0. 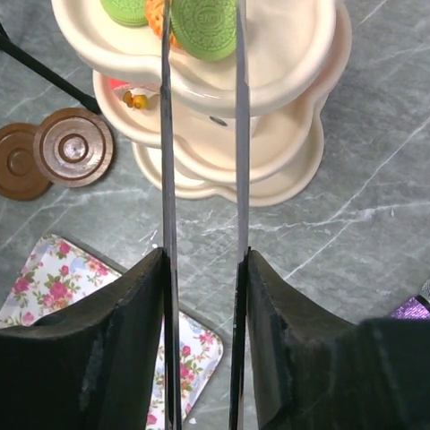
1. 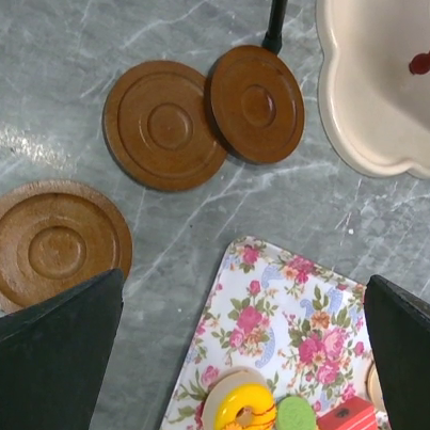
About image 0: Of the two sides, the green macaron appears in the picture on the left.
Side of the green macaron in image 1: right.
